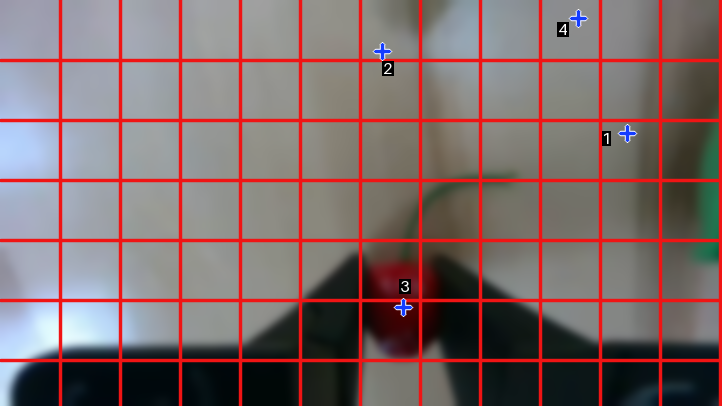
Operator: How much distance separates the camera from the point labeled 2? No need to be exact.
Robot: I'd estimate 105 mm.
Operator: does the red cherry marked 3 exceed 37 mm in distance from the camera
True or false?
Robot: True.
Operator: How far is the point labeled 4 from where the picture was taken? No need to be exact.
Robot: Roughly 100 mm.
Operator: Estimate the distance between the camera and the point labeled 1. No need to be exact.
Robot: About 106 mm from the camera.
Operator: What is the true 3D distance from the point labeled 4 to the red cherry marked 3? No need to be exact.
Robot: 92 mm or so.
